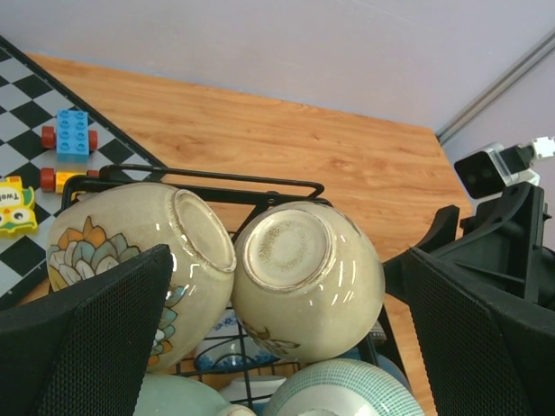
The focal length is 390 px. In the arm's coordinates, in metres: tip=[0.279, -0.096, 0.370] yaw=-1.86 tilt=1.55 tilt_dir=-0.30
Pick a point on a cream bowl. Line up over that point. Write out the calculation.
Cream bowl: at (307, 289)
Spot straight below the gripper: (212, 331)
Gap right in the picture ≈ 0.048 m
Gap up in the picture ≈ 0.028 m
Picture right, in the arm's axes = (cos(yaw), sin(yaw)) = (cos(-1.86), sin(-1.86)) = (-0.285, -0.958)
Picture up, in the arm's axes = (-sin(yaw), cos(yaw)) = (0.958, -0.285)
Move = gap right × picture right + gap up × picture up = 0.048 × (-0.285, -0.958) + 0.028 × (0.958, -0.285) = (0.013, -0.054) m
New position = tip + move = (0.279, -0.096) + (0.013, -0.054) = (0.292, -0.150) m
Distance to move = √(0.013² + (-0.054)²) = 0.056 m
Lined up before the move (within 0.02 m)? 0.056 ≥ 0.02, so no
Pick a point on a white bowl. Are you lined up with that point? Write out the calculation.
White bowl: at (342, 386)
Spot straight below the gripper: (212, 331)
Gap right in the picture ≈ 0.076 m
Gap up in the picture ≈ -0.021 m
Picture right, in the arm's axes = (cos(yaw), sin(yaw)) = (cos(-1.86), sin(-1.86)) = (-0.285, -0.958)
Picture up, in the arm's axes = (-sin(yaw), cos(yaw)) = (0.958, -0.285)
Move = gap right × picture right + gap up × picture up = 0.076 × (-0.285, -0.958) + (-0.021) × (0.958, -0.285) = (-0.042, -0.067) m
New position = tip + move = (0.279, -0.096) + (-0.042, -0.067) = (0.237, -0.163) m
Distance to move = √((-0.042)² + (-0.067)²) = 0.079 m
Lined up (within 0.02 m)? 0.079 ≥ 0.02, so no
